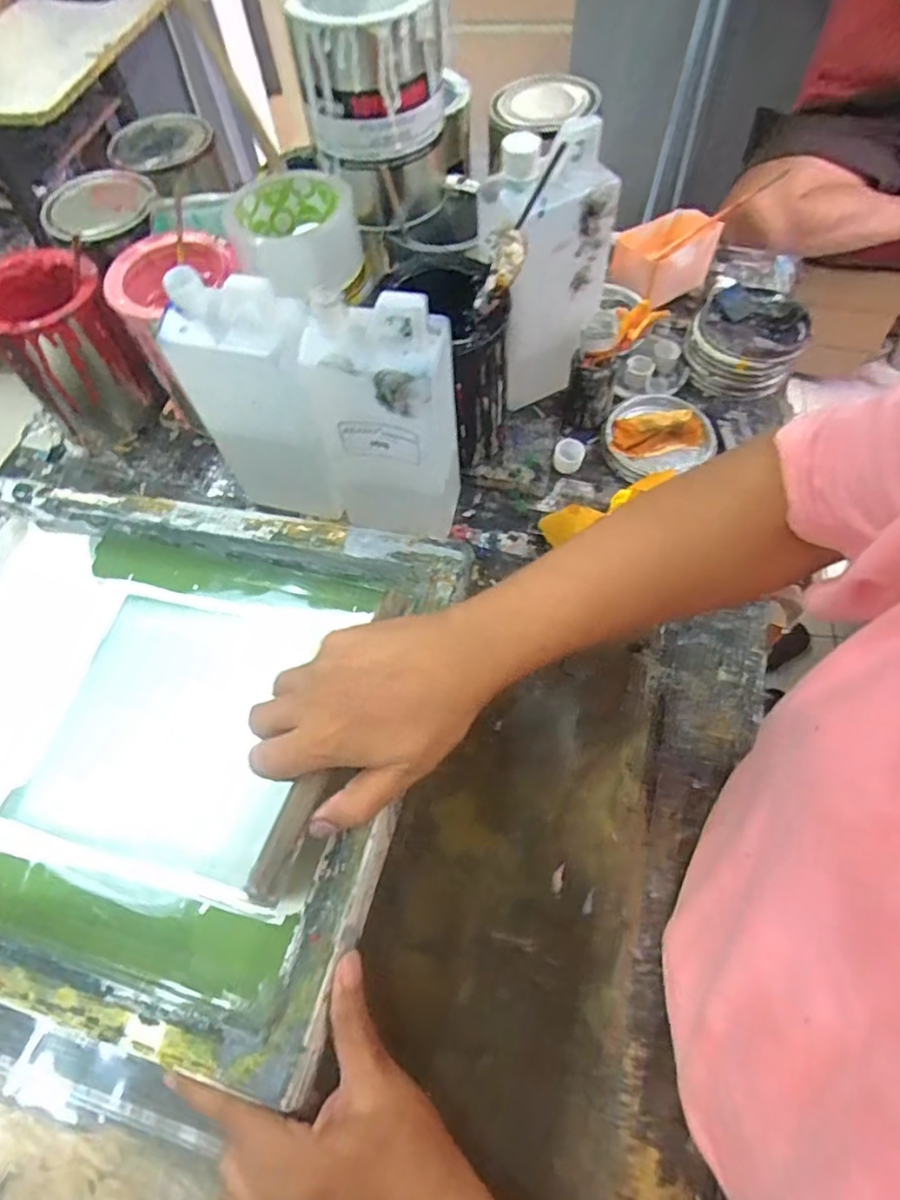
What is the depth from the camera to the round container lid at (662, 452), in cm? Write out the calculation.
Opposite edges: (603, 439), (717, 439)
True size parallel to the image plane: about 10.9 cm
Size in pixels = 717 - 603 = 114 px
Focal length: about 630 px
Depth = focal length * true size / size in pixels = 630 * 10.9 / 114 = 60.2 cm
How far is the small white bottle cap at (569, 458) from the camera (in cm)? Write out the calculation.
Opposite edges: (567, 437), (567, 475)
True size parallel to the image plane: about 3.7 cm
Size in pixels = 475 - 437 = 38 px
Depth = focal length * true size / size in pixels = 630 * 3.7 / 38 = 61.3 cm
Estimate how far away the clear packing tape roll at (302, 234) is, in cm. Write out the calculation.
Opposite edges: (226, 234), (360, 234)
True size parallel to the image plane: about 10.4 cm
Size in pixels = 360 - 226 = 134 px
Depth = focal length * true size / size in pixels = 630 * 10.4 / 134 = 48.9 cm
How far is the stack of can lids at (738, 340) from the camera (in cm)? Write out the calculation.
Opposite edges: (684, 340), (808, 340)
True size parallel to the image plane: about 12.4 cm
Size in pixels = 808 - 684 = 124 px
Depth = focal length * true size / size in pixels = 630 * 12.4 / 124 = 63.0 cm
